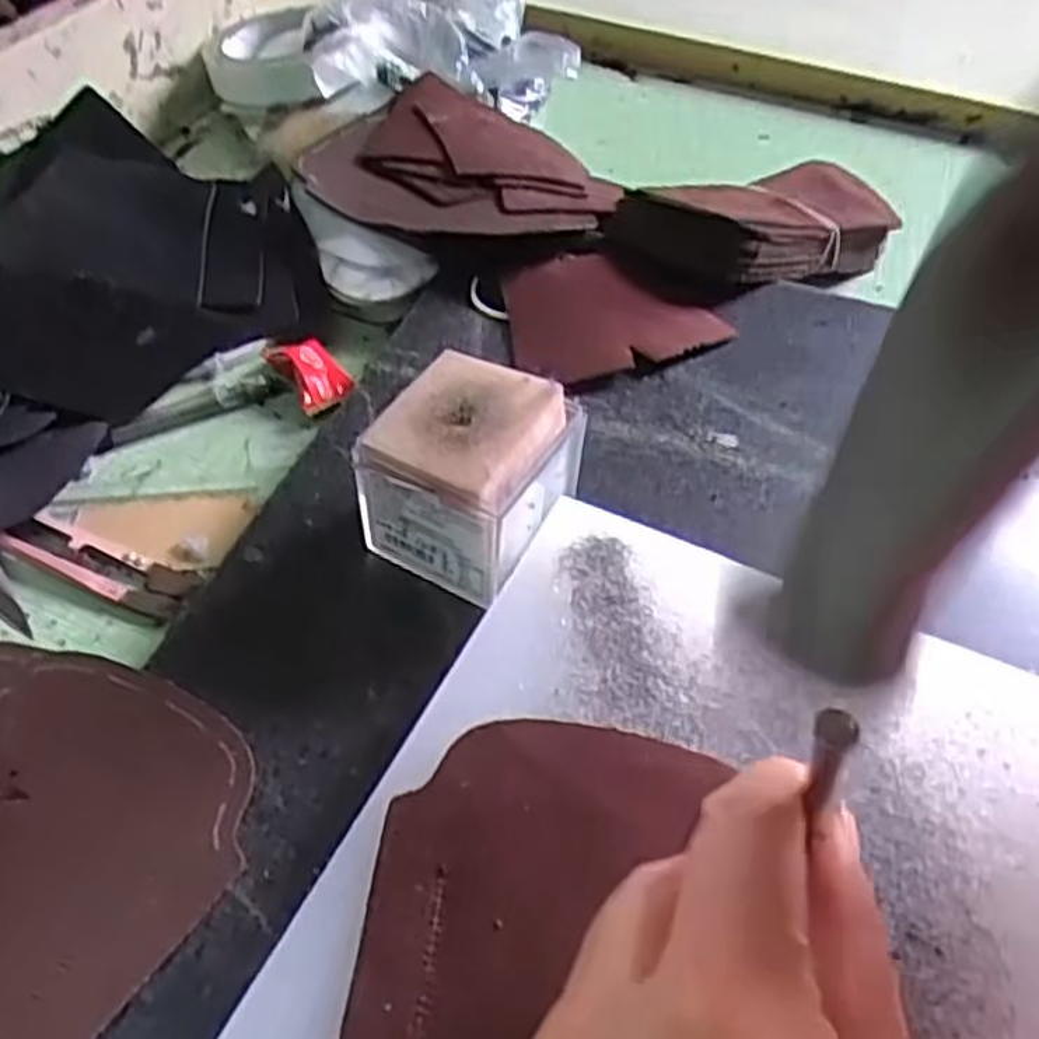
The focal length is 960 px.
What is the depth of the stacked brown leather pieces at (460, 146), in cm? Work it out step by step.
Opposite edges: (297, 164), (622, 195)
Physical size: about 16.6 cm
Size in the image = sqrt((622 - 297)^2 + (195 - 164)^2) = 326 px
Depth = focal length * physical size / size in the image = 960 * 16.6 / 326 = 48.9 cm
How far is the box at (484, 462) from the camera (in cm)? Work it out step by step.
Opposite edges: (534, 374), (389, 563)
Physical size: about 8.0 cm
Size in the image = sqrt((534 - 389)^2 + (563 - 374)^2) = 238 px
Depth = focal length * physical size / size in the image = 960 * 8.0 / 238 = 32.3 cm
